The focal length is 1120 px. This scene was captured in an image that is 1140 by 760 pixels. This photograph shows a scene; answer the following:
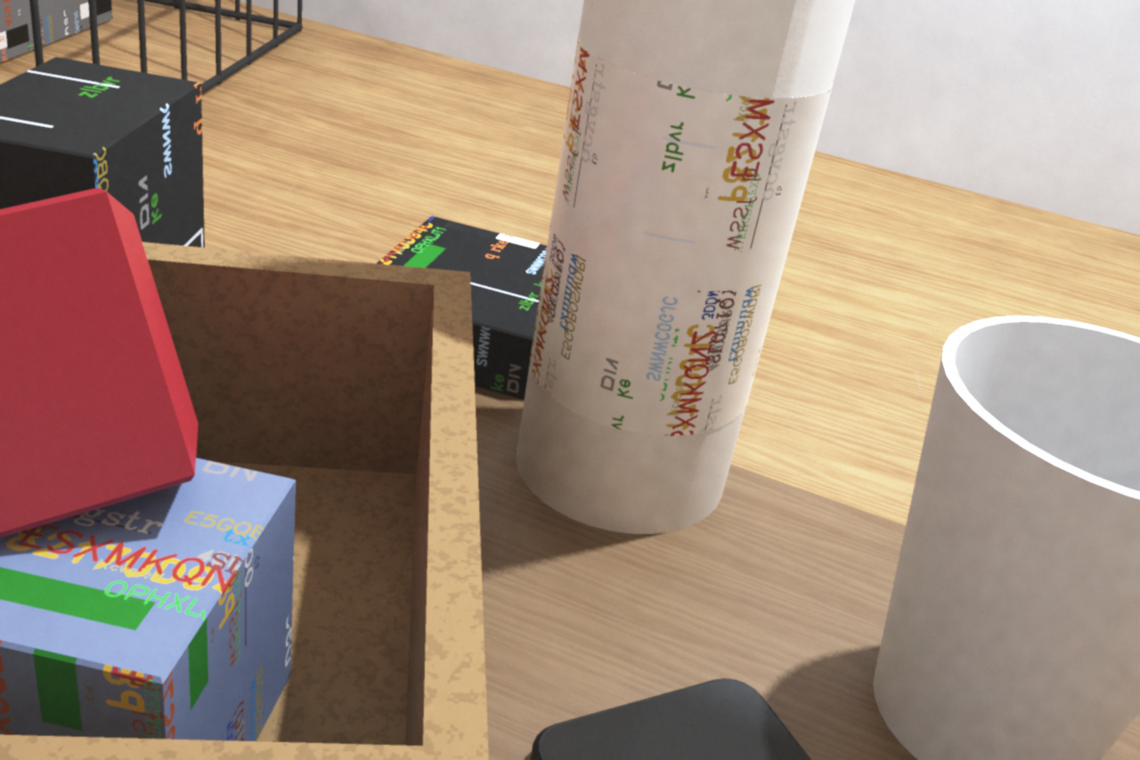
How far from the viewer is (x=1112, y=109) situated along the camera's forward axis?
69.4cm

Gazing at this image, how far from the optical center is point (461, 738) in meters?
0.197

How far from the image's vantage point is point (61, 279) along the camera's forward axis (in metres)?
0.224

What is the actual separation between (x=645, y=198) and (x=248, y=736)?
0.175m

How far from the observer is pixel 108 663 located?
207 millimetres

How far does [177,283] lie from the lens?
1.103 feet

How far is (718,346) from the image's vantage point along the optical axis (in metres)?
0.343

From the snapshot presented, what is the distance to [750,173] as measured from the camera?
0.313 meters

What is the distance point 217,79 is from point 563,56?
24.5cm

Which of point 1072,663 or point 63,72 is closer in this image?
point 1072,663

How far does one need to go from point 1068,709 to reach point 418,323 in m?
0.210

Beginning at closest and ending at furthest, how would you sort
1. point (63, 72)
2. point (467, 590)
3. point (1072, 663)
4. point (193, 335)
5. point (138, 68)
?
point (467, 590)
point (1072, 663)
point (193, 335)
point (63, 72)
point (138, 68)

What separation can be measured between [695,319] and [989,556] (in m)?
0.111

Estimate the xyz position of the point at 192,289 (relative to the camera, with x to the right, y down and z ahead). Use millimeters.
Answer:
(-113, -27, 338)

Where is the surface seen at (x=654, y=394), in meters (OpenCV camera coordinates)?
(0.026, 0.005, 0.347)

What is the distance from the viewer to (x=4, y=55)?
26.74 inches

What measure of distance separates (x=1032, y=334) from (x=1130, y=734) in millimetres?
124

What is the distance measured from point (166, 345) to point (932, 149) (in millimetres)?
594

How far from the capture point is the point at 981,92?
0.717 meters

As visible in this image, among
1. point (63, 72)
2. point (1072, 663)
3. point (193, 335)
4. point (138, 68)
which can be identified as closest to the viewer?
point (1072, 663)

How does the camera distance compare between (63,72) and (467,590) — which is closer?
(467,590)

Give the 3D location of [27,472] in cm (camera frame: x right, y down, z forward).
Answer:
(-10.9, 1.9, 22.5)

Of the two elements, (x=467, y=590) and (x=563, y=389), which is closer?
(x=467, y=590)
